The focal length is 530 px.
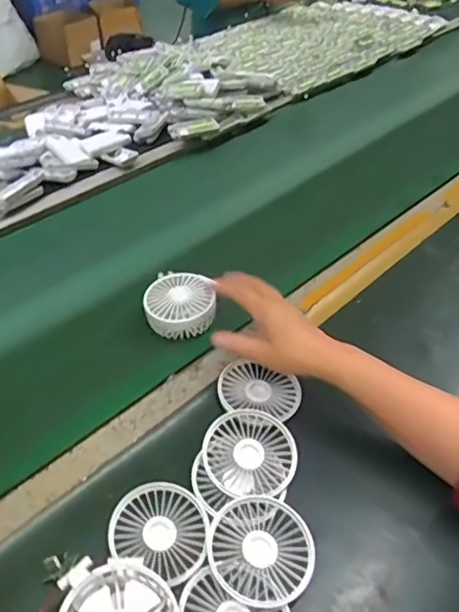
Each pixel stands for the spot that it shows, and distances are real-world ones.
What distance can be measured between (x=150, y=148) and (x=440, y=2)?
3.868 feet

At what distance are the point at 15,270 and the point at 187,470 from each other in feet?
1.42

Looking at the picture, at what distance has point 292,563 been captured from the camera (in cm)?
45.7

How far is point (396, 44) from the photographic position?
1.33 metres

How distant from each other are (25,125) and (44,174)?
20.6 centimetres

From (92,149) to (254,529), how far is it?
0.70 metres

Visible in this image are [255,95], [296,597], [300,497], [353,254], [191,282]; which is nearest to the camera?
[296,597]

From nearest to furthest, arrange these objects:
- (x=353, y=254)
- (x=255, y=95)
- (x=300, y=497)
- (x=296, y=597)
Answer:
(x=296, y=597) → (x=300, y=497) → (x=353, y=254) → (x=255, y=95)

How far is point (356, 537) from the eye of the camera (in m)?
0.49

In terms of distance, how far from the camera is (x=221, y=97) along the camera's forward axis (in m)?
1.02

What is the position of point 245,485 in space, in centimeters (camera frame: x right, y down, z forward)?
(1.3, 17.0, 50.8)

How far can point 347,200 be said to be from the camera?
112.1 centimetres

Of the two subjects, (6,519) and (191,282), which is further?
(191,282)

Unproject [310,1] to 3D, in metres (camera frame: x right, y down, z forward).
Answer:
(0.216, -0.843, 1.492)

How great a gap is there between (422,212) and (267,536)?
579 mm

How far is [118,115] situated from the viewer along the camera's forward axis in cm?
99.7

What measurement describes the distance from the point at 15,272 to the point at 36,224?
0.304 feet

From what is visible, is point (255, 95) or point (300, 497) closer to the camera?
point (300, 497)

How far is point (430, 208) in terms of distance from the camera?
0.86 metres

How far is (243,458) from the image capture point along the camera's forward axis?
0.52 m

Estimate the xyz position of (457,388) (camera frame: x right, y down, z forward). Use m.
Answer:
(0.255, 0.093, 0.629)

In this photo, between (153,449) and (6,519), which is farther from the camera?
(153,449)

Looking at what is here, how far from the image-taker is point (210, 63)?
1.08 meters
